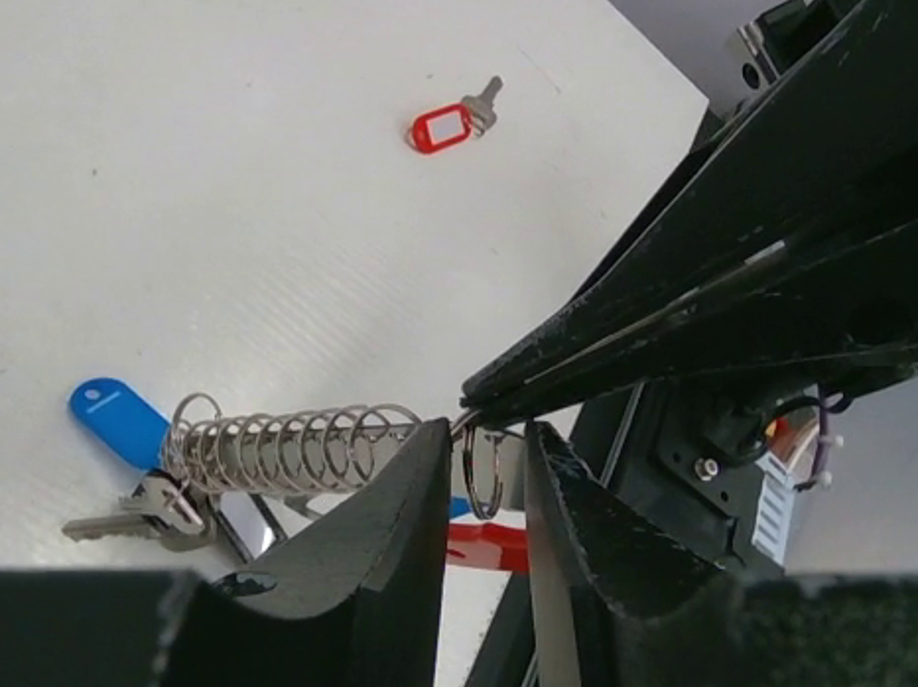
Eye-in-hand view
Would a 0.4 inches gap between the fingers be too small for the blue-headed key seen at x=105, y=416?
Yes
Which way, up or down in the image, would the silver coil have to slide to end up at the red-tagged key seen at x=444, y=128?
up
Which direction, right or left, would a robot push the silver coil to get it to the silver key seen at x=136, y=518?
left
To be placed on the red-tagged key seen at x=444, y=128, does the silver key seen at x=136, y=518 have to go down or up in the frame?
up
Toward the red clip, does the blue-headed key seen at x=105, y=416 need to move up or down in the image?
down
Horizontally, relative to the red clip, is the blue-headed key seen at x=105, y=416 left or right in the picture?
left
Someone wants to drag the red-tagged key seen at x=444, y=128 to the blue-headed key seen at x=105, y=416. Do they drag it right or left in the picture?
left
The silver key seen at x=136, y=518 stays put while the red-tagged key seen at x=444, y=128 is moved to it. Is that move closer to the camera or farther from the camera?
closer
